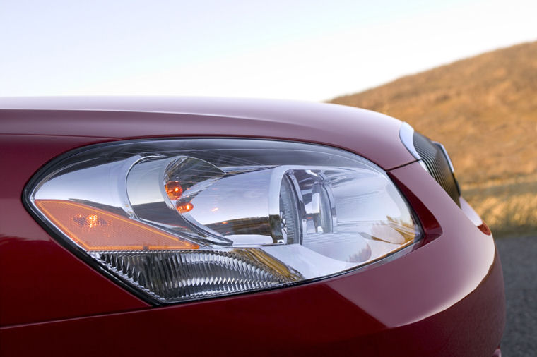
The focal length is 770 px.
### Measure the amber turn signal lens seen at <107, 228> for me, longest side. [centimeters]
~23.8 cm.

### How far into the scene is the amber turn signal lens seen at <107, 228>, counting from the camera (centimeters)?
~109.9 cm.

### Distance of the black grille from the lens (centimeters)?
~146.7 cm.

